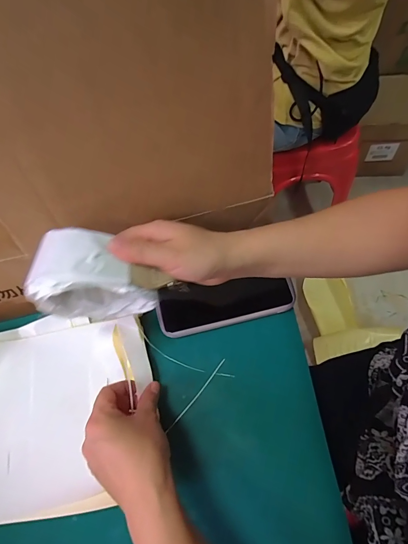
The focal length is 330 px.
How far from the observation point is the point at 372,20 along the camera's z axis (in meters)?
0.58

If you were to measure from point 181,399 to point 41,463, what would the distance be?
0.16 meters

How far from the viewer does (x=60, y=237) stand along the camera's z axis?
0.27m

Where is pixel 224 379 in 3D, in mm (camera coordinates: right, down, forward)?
(23, 124, 377)

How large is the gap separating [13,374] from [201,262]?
28.5 centimetres

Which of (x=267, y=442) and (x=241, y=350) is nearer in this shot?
(x=267, y=442)

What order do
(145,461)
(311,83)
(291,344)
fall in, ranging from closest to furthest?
(145,461) < (291,344) < (311,83)

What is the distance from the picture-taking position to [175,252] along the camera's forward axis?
27.4 cm

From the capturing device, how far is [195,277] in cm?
28.7

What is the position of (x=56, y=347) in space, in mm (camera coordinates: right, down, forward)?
(-181, 93, 401)

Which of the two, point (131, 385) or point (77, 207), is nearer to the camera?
point (77, 207)

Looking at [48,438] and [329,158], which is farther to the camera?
[329,158]

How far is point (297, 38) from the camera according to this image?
0.61 metres

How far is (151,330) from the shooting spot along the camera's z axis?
39.6cm

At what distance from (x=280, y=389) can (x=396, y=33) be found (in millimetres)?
1120

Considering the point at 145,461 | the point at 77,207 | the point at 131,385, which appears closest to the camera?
the point at 145,461

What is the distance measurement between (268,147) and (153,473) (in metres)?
0.30

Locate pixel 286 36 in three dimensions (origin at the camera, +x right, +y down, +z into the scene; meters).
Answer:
(0.159, -0.452, 0.630)

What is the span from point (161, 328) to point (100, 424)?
13.4 cm

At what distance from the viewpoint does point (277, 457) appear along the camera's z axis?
34.6 centimetres

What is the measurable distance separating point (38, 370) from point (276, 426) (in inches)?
11.29

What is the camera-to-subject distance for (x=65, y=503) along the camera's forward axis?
32.6 centimetres

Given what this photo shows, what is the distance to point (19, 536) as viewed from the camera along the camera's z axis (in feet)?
1.06
